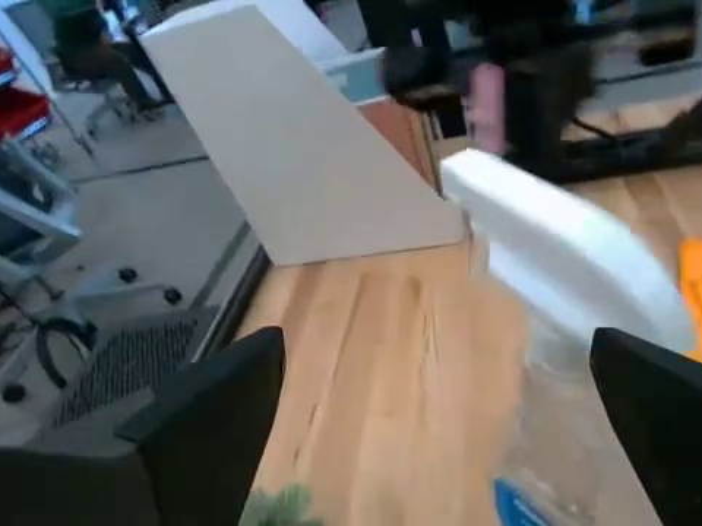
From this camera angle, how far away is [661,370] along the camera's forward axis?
0.078 meters

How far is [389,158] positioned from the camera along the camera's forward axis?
49.3 cm

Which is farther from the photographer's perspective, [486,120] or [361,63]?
[361,63]

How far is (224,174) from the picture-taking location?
0.543 metres

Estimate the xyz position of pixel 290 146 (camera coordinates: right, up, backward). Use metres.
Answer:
(-0.062, 0.121, -0.504)

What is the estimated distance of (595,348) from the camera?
102mm

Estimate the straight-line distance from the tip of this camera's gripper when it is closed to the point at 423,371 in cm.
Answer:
34.6

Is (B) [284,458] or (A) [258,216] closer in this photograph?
(B) [284,458]

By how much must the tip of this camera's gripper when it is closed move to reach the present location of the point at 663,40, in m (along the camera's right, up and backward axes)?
(0.152, 0.145, -0.138)

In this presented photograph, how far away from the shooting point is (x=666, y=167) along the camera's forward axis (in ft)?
1.794

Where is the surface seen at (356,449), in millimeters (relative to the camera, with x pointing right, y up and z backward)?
(5, -160, -404)

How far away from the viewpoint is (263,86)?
462 mm

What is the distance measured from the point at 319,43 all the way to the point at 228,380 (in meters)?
0.458

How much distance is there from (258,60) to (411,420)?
1.158 feet

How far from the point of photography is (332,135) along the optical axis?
1.591ft

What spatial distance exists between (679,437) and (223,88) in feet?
1.569

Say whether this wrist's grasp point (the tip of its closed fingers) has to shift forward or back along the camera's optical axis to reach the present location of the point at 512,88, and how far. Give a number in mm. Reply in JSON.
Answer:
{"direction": "forward", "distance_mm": 166}

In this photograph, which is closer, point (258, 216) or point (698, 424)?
point (698, 424)

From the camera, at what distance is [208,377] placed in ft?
0.267

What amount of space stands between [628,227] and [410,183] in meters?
0.247

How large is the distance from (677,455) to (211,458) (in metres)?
0.077

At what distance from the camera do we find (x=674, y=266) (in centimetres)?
43.1

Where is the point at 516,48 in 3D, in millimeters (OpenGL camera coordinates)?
(99, 128, -275)

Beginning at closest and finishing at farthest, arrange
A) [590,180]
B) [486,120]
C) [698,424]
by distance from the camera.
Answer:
1. [698,424]
2. [486,120]
3. [590,180]

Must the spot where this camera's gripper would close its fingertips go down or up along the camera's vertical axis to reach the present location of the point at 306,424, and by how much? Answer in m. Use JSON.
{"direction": "down", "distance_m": 0.129}

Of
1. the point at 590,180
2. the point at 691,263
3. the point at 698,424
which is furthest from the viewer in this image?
the point at 590,180

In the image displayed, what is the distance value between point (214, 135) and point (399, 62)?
10.25 inches
